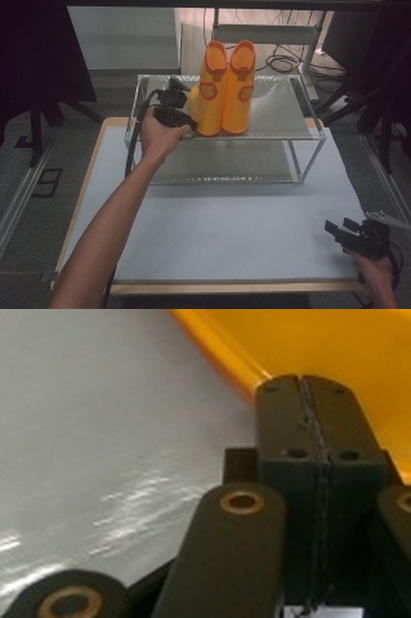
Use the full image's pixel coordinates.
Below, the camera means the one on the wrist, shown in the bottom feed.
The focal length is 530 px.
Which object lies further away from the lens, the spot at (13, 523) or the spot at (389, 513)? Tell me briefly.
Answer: The spot at (13, 523), I'd say.
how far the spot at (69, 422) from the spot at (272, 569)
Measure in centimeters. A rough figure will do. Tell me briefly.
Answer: Estimated: 26 cm.
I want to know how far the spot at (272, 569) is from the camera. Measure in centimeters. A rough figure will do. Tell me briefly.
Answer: Estimated at 6 cm.
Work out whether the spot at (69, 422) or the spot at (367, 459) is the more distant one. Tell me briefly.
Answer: The spot at (69, 422), by depth.
